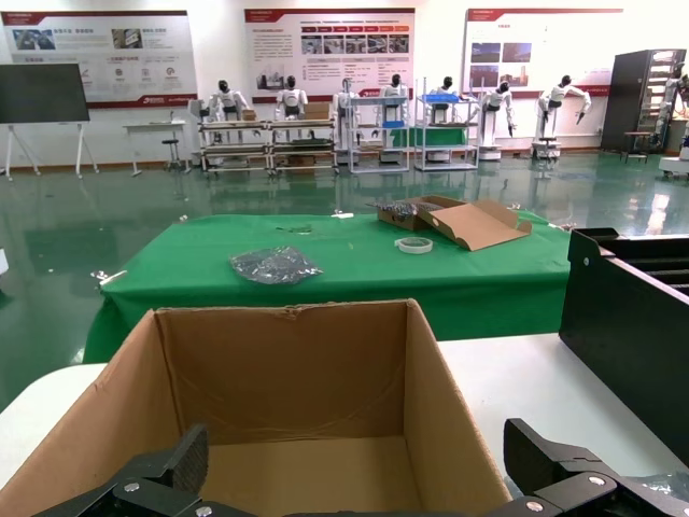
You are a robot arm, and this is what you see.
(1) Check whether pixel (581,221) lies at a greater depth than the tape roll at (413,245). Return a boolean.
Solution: true
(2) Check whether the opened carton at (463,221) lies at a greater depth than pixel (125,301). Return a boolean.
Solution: true
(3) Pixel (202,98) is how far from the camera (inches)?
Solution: around 272.2 in
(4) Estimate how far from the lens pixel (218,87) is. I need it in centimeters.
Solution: around 697.9 cm
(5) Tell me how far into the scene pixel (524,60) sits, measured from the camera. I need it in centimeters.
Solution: around 712.1 cm
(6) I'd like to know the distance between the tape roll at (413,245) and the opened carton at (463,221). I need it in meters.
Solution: around 0.179 m
